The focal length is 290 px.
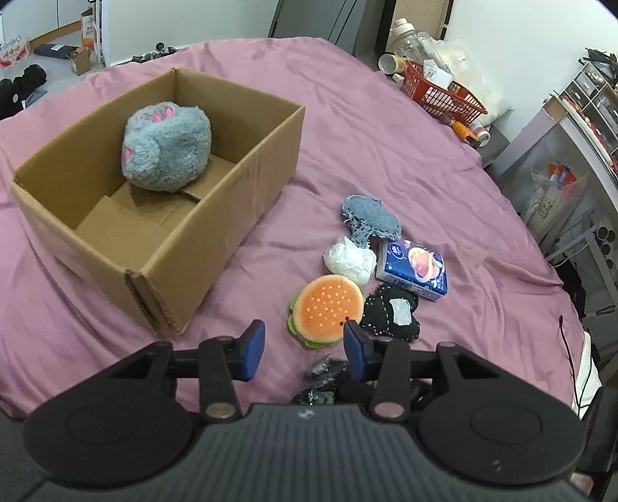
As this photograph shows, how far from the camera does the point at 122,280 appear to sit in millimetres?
107

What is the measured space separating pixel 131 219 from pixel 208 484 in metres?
0.24

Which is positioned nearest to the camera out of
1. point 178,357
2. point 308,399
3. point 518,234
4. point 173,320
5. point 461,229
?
point 178,357

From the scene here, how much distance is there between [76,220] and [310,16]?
57.10 inches

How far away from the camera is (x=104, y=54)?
87.4 centimetres

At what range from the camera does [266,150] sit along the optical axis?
0.592 ft

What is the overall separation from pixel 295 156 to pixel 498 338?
0.992 ft

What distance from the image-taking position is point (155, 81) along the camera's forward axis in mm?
209

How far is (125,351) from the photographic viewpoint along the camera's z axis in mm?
168

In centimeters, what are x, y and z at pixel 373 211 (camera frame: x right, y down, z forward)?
(6.5, -4.3, 26.8)

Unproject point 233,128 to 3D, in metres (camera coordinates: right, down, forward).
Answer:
(-0.069, -0.125, 0.254)

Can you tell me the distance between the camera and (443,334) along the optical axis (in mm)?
252

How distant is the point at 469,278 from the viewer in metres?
0.28

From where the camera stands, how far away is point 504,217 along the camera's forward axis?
15.30 inches

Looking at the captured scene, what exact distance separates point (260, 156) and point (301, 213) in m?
0.10

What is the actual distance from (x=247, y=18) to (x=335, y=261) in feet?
5.17

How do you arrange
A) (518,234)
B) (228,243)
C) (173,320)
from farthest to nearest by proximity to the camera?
(518,234), (228,243), (173,320)

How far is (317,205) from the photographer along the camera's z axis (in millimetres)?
284

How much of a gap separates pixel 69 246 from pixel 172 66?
393mm

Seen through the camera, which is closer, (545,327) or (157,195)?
(157,195)

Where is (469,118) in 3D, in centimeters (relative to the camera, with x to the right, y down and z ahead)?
(38.1, -32.3, 53.3)

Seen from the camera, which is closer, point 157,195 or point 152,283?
point 152,283

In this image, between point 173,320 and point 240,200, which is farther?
point 240,200
